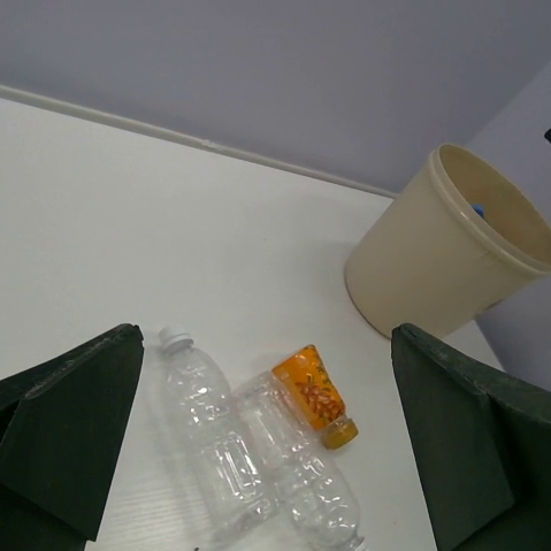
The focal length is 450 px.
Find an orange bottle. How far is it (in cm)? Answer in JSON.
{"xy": [303, 373], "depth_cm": 51.3}
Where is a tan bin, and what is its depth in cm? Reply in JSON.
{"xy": [434, 263], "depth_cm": 60.6}
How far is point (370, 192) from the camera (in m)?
1.017
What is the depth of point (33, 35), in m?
0.598
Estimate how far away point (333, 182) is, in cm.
95.6
